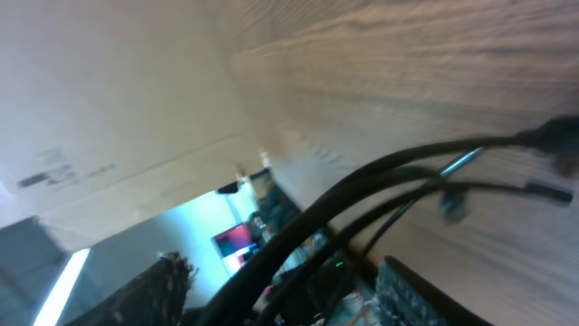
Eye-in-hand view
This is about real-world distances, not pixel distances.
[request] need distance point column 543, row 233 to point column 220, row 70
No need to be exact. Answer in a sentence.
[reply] It comes to 86 cm.
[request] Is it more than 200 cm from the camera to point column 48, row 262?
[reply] yep
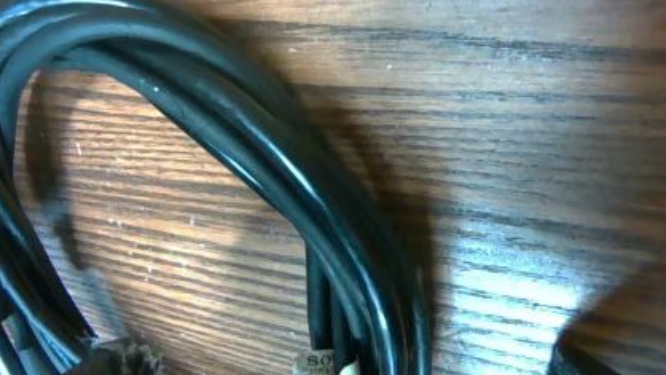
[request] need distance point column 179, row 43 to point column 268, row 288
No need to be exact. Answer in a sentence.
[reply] It comes to 6 cm.
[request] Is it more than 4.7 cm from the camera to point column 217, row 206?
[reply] yep
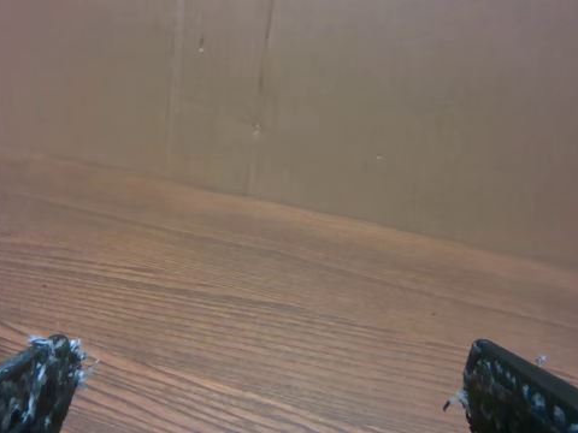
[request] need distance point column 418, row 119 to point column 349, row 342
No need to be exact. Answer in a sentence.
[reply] It comes to 34 cm.
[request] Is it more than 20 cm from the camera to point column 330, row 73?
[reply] yep
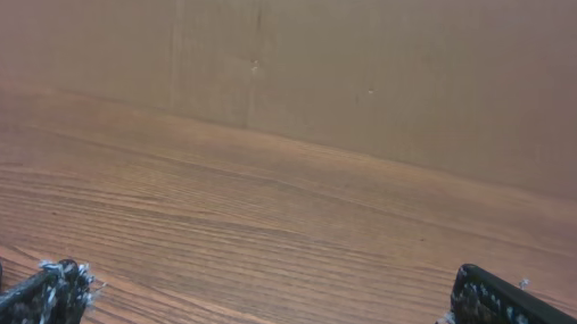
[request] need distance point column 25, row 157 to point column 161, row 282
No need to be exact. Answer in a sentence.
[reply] It comes to 29 cm.
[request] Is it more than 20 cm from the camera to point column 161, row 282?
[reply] yep
